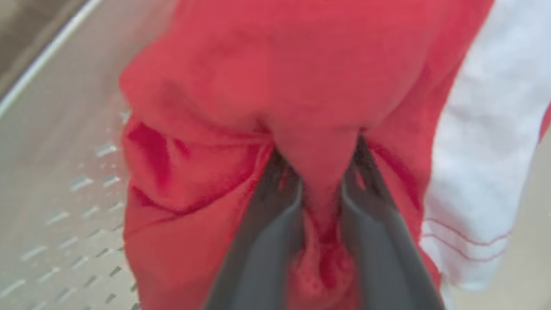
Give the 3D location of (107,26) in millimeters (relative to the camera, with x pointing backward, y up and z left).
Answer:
(-104, 33, 43)

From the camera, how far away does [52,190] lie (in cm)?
13.7

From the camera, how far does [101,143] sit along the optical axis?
0.140 meters

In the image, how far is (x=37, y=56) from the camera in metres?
0.096

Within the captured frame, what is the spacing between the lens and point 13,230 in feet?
0.436

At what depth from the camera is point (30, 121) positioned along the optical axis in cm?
10.9

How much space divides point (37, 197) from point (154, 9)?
0.070 metres

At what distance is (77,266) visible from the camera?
6.88 inches

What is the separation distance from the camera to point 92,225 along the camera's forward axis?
16.9cm

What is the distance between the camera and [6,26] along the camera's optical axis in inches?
3.51

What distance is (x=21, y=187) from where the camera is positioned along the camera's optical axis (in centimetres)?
12.4

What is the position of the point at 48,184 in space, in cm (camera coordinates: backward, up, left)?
(-13.3, -0.9, 7.0)

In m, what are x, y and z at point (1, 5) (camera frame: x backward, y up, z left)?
(-0.085, 0.031, 0.057)
